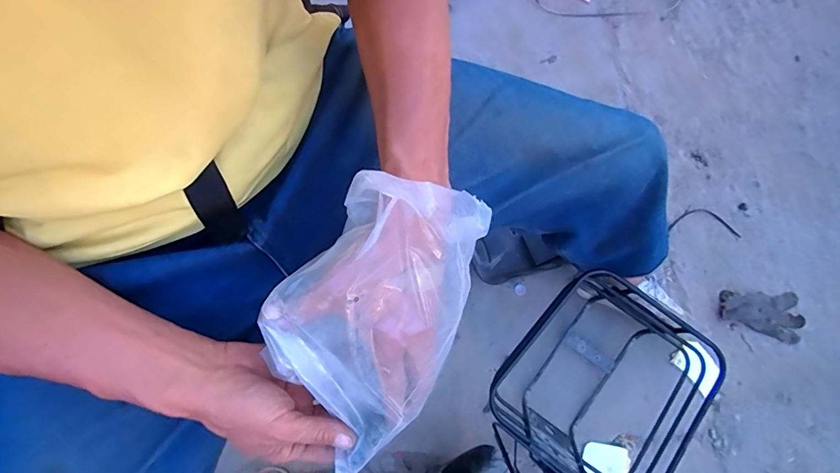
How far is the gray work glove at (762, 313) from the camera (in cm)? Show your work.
Edges: (719, 315), (804, 318)
True size ≈ 18.2 cm
Apparent size = √((804 - 719)² + (318 - 315)²) = 85 px
Focal length ≈ 430 px
Depth = focal length × true size / apparent size = 430 × 18.2 / 85 = 92.1 cm
